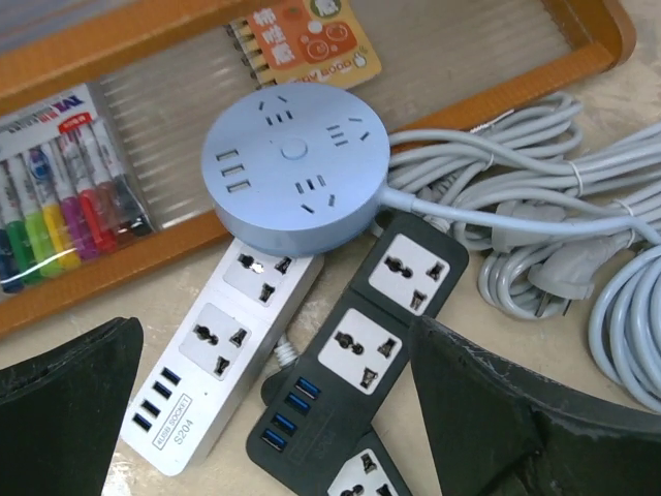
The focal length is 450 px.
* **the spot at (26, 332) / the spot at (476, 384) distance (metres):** 0.304
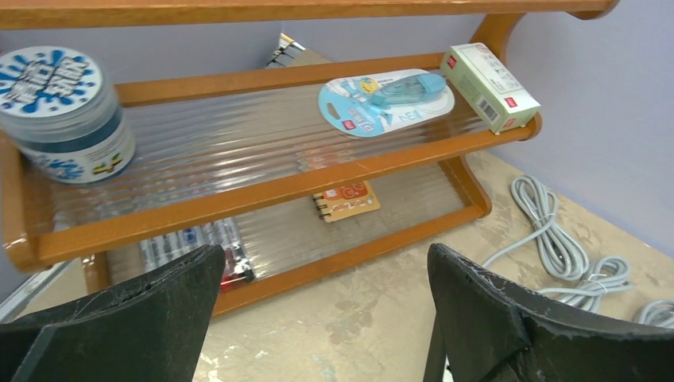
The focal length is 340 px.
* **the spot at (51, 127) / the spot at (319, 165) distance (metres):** 0.191
